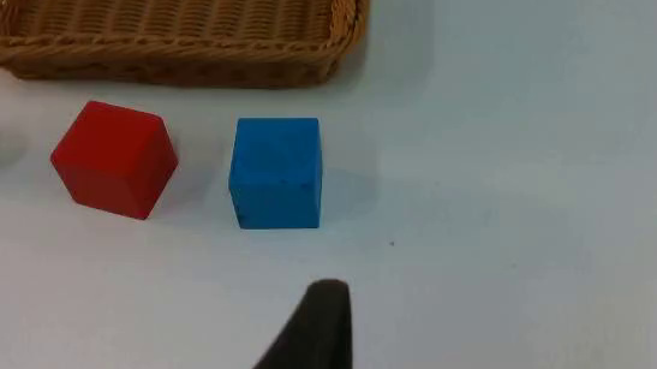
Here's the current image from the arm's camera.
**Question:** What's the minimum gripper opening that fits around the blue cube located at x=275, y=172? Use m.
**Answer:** 0.05 m wide.

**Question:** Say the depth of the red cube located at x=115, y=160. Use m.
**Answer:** The depth is 0.43 m.

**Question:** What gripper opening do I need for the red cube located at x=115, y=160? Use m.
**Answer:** Just about 0.07 m.

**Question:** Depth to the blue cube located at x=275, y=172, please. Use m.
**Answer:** The camera is 0.42 m from the blue cube located at x=275, y=172.

